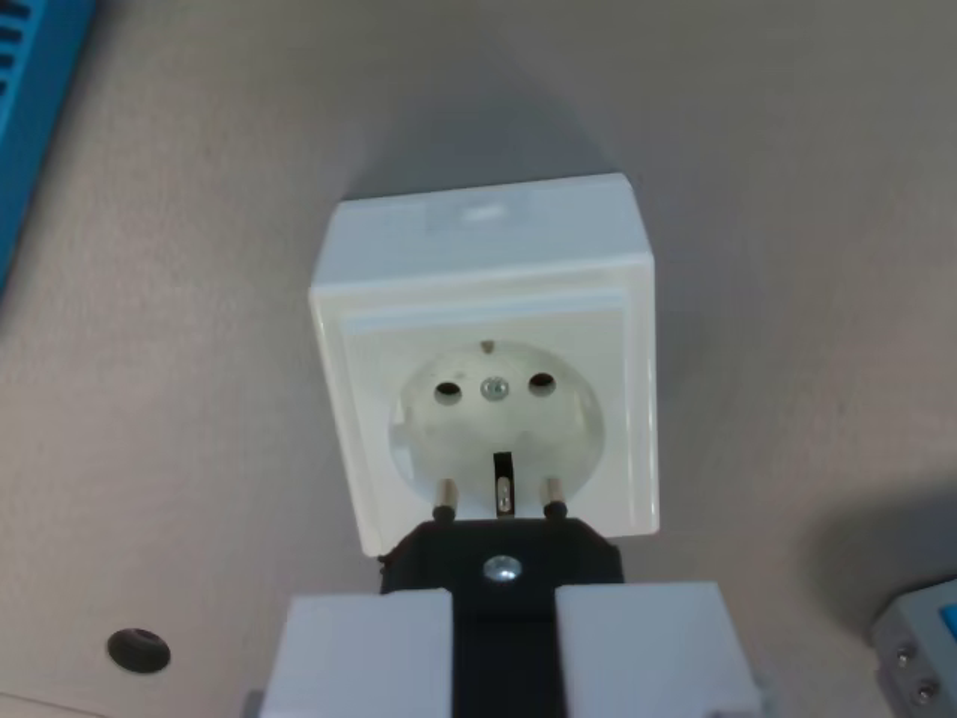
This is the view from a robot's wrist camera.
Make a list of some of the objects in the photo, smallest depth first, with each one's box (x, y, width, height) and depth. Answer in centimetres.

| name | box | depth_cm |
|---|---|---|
| white power socket | [311, 174, 348, 381] | 15.6 |
| blue plastic crate | [0, 0, 94, 289] | 15.8 |

